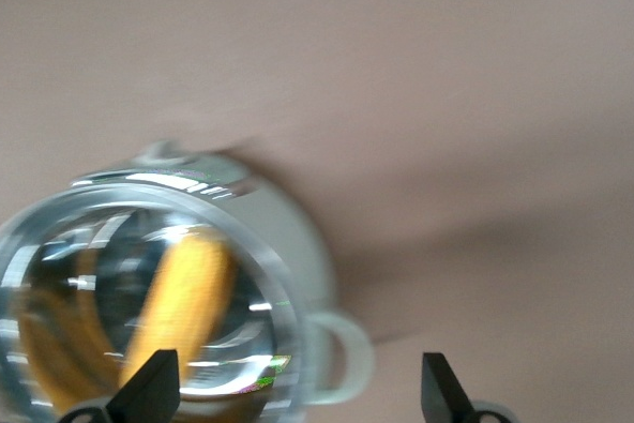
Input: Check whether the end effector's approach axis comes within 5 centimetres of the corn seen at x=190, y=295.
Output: no
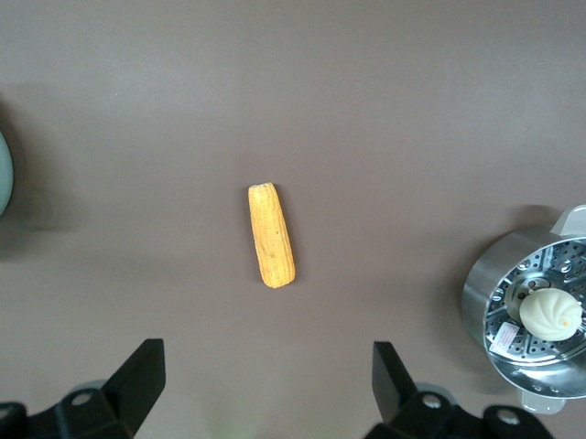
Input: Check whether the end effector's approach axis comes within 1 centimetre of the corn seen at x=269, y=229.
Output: no
